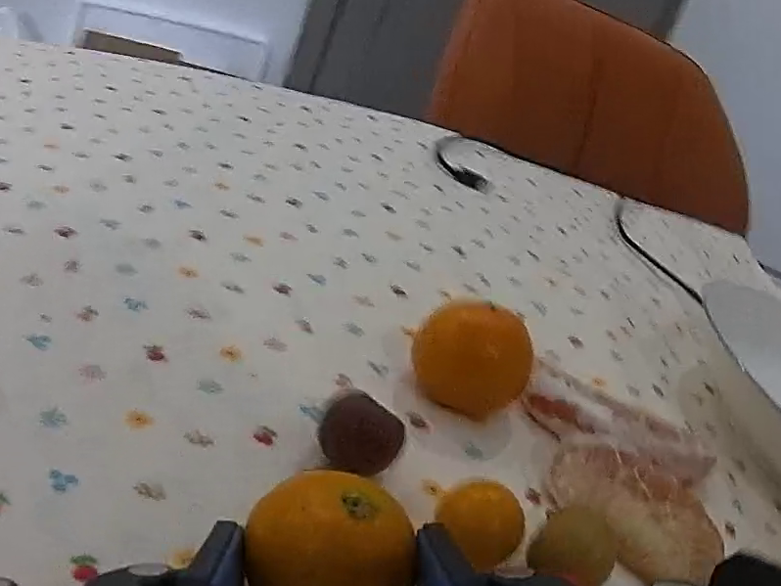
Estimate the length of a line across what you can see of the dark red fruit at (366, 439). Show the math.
Physical size ≈ 2.5 cm
Edges: (321, 418), (399, 454)
Apparent size = √((399 − 321)² + (454 − 418)²) = 86 px
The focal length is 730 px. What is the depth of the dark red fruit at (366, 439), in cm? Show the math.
Distance from the camera = focal length × physical size / apparent size = 730 × 2.5 / 86 = 21.2 cm
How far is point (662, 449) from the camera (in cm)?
24.7
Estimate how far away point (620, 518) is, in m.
0.22
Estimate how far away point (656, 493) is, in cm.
22.1
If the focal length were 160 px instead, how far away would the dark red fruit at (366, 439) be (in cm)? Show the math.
Distance from the camera = focal length × physical size / apparent size = 160 × 2.5 / 86 = 4.7 cm
